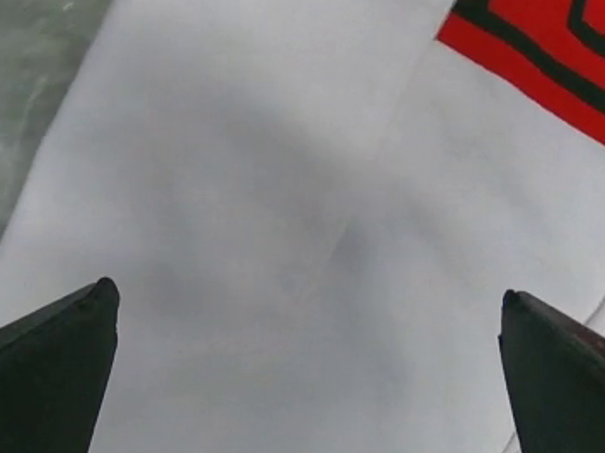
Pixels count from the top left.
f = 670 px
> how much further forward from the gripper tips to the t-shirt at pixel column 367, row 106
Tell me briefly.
Still 9.2 cm.
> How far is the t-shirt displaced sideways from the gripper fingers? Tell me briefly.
Best guess: 1.6 cm to the right.
